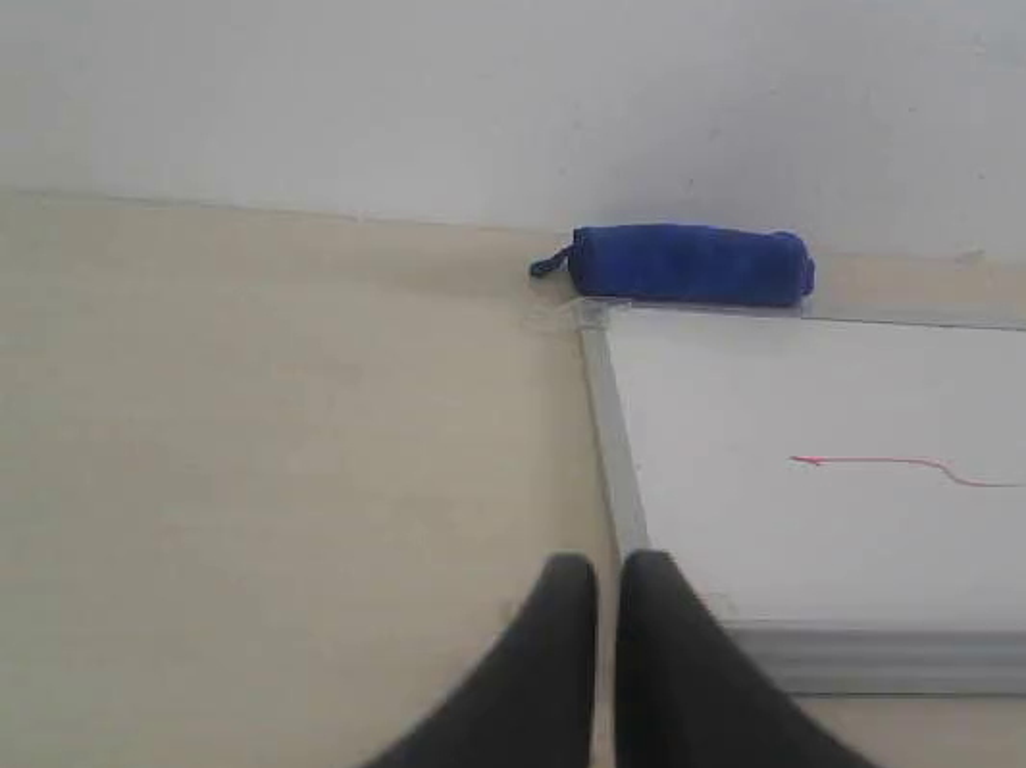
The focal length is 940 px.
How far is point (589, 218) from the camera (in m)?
0.666
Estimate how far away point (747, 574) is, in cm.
39.2
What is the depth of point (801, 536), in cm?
41.6
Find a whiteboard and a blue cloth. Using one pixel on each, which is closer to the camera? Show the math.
Whiteboard: at (1015, 522), depth ~ 44.3 cm
Blue cloth: at (707, 264), depth ~ 57.8 cm
Comparison: 44.3 < 57.8
Closer: whiteboard
